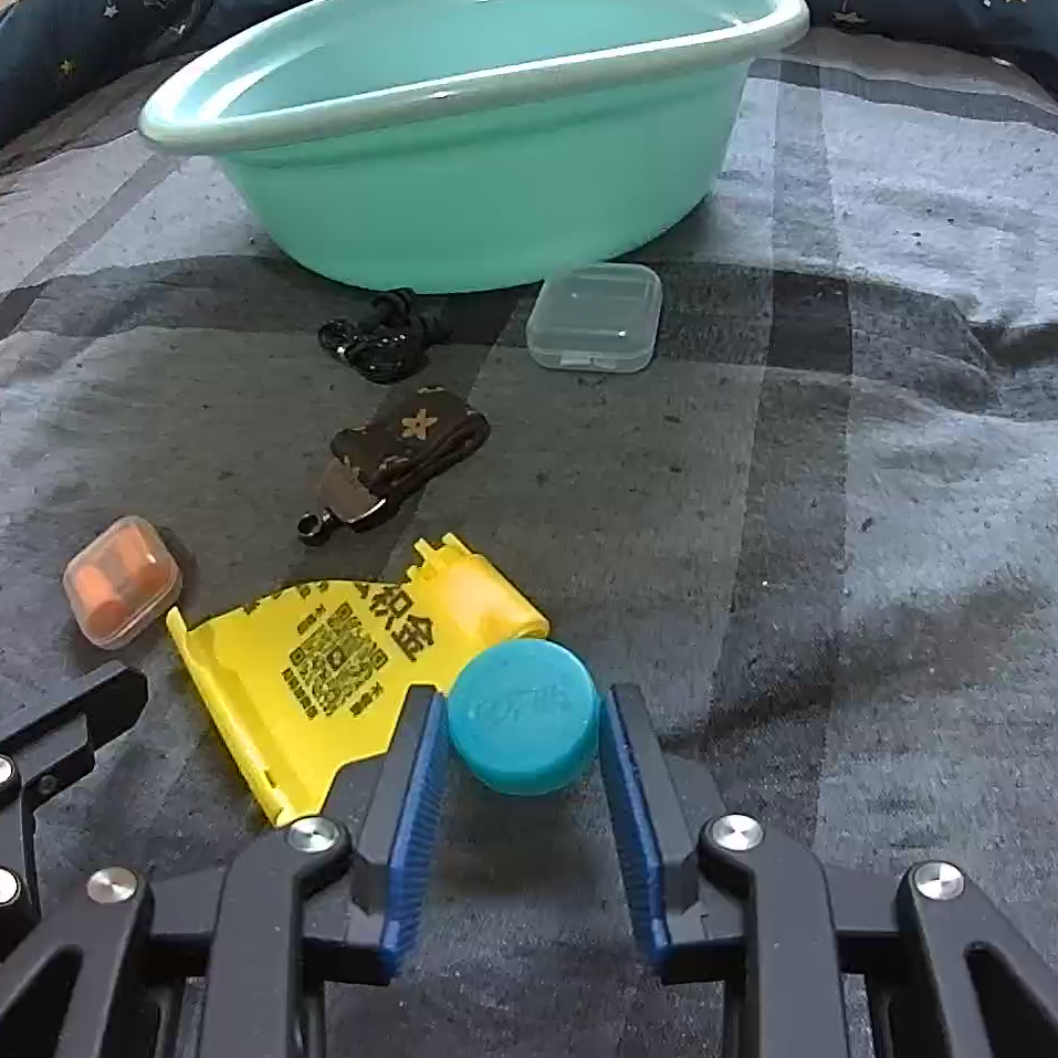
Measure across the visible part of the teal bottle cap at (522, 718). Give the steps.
Actual size ≈ 3.0 cm
Edge pixels: (522, 639), (522, 795)
Apparent size = 795 - 639 = 156 px
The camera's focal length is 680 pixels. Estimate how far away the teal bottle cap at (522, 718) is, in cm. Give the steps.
Depth = focal length × actual size / apparent size = 680 × 3.0 / 156 = 13.1 cm
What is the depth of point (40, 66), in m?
0.534
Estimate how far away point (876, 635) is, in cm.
13.9
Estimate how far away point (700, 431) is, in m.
0.188
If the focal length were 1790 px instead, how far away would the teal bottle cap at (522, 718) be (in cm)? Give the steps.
Depth = focal length × actual size / apparent size = 1790 × 3.0 / 156 = 34.4 cm
